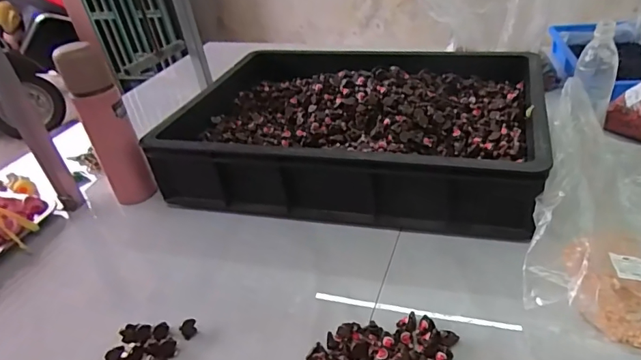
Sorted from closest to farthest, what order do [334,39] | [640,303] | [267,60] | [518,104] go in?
[640,303], [518,104], [267,60], [334,39]

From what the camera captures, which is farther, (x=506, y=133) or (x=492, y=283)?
(x=506, y=133)

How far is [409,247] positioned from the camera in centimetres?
63.1

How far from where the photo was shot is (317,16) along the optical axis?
2408 mm

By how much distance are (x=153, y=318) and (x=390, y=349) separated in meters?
0.29

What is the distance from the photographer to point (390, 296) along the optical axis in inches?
22.38

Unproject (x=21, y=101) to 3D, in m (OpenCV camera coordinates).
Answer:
(-0.423, -0.113, 0.720)

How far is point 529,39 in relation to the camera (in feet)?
3.07

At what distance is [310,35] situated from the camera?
8.065 ft

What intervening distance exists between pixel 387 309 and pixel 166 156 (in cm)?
41.5

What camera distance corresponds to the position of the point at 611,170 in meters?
0.61

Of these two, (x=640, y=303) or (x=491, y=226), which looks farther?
(x=491, y=226)

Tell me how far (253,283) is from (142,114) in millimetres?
760

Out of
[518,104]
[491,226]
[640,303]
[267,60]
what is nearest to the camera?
[640,303]

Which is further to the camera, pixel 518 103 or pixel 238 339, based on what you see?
pixel 518 103

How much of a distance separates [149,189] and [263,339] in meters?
0.38

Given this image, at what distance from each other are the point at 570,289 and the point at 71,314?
57.8 cm

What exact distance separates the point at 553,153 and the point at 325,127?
0.37m

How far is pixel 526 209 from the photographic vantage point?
0.57 meters

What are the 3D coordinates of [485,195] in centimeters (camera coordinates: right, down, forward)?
(21.8, 2.0, 59.5)

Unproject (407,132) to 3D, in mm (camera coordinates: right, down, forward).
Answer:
(142, -76, 738)

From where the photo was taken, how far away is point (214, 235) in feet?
2.35

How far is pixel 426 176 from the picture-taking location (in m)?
0.62
